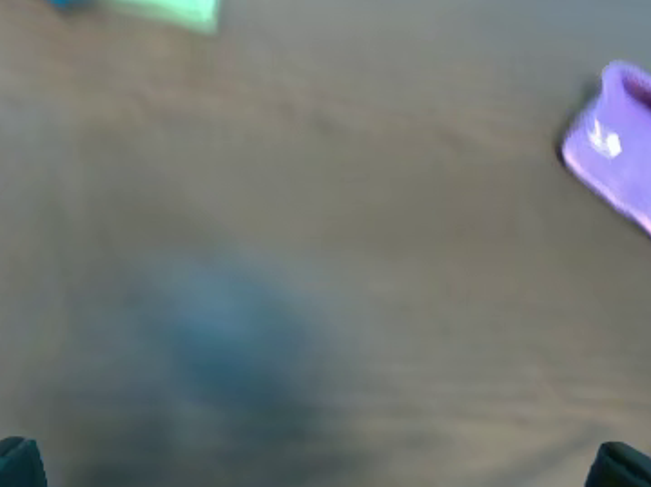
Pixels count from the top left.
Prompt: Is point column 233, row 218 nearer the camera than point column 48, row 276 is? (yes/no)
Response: no

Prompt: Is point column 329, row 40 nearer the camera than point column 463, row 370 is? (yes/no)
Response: no

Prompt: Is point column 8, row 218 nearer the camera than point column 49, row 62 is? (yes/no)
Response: yes

